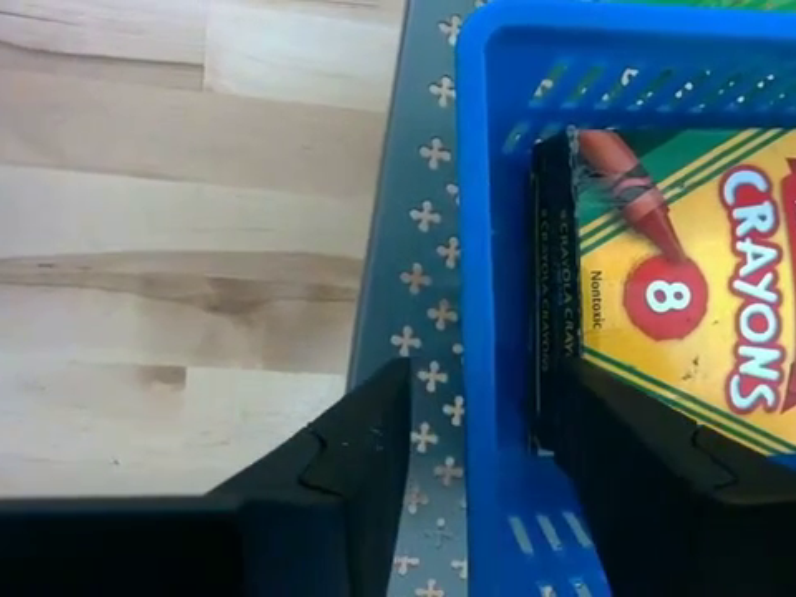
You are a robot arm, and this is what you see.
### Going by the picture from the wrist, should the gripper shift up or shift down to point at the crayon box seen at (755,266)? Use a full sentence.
To aim directly at the crayon box seen at (755,266), the end effector must shift, in its own camera frame, up.

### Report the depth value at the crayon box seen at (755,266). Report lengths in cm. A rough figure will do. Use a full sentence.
From the viewpoint of this photo, the crayon box seen at (755,266) is 14 cm away.

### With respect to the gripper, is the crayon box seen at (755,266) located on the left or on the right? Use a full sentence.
The side of the gripper that the crayon box seen at (755,266) is on is the right.

